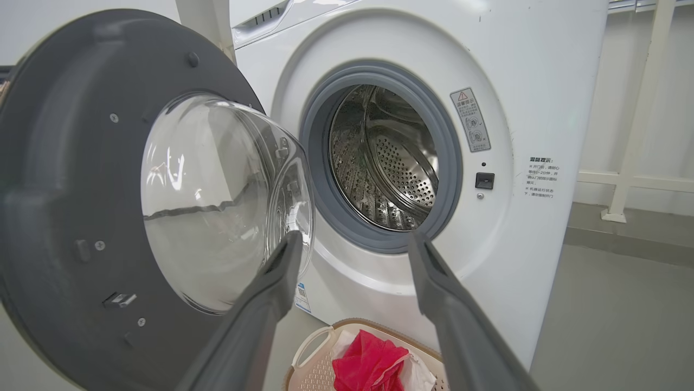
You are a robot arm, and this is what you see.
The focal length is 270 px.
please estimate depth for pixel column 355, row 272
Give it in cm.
Its depth is about 57.2 centimetres.
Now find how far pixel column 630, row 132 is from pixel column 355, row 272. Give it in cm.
approx 98.9 centimetres
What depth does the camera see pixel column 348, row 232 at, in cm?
Approximately 55.7 centimetres.
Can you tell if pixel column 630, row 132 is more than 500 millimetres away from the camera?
yes
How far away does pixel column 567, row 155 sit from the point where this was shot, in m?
0.272 metres.
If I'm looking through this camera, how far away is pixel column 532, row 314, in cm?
Maybe 35.0 centimetres.
